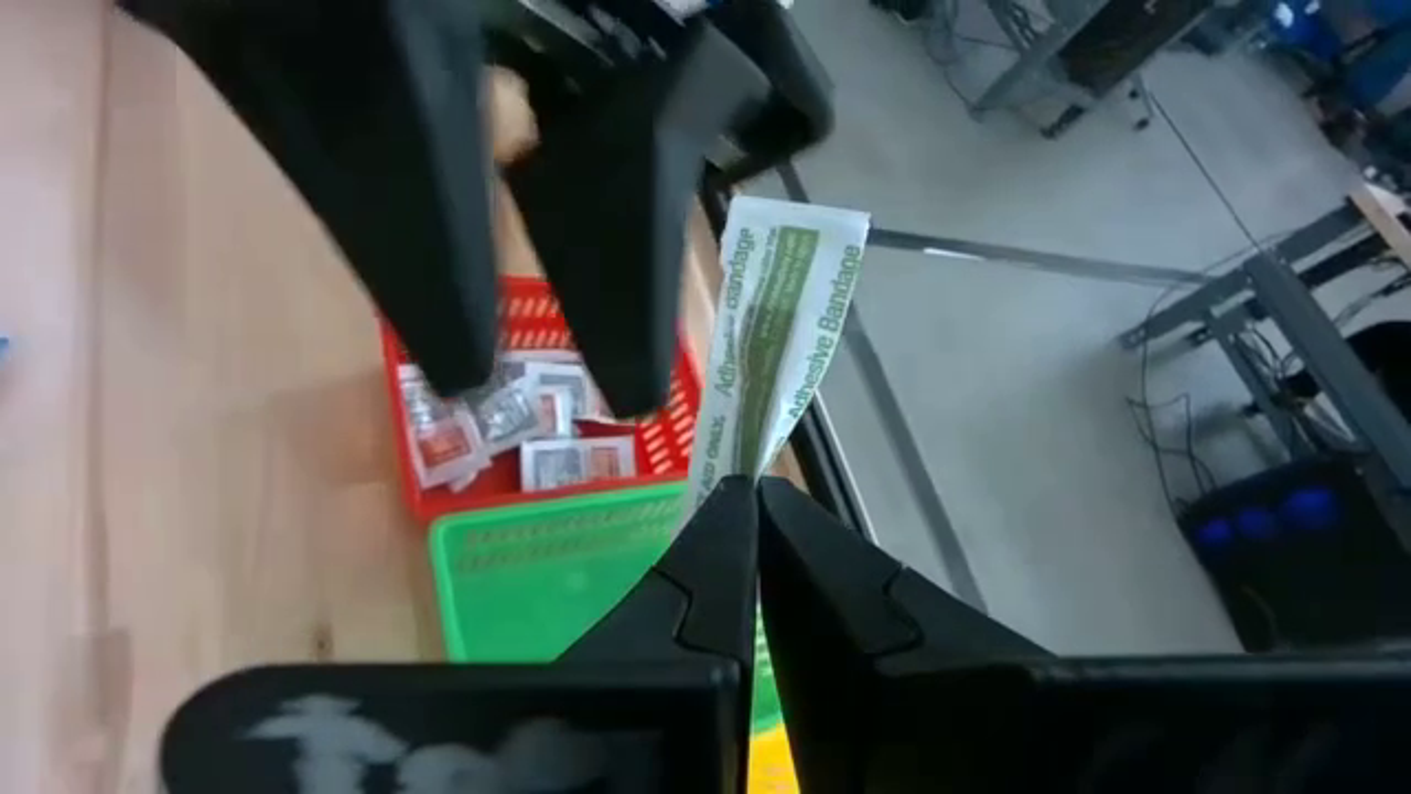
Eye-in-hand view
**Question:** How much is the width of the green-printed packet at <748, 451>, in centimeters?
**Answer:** Close to 1.8 cm.

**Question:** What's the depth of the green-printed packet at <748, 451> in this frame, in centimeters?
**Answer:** Roughly 11.0 cm from the viewpoint.

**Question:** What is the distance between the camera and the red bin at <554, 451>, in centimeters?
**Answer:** I'd estimate 36.5 cm.

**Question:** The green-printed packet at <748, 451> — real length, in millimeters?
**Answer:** It measures roughly 41 mm.

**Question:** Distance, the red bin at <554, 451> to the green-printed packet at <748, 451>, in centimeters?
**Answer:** ~26.8 cm

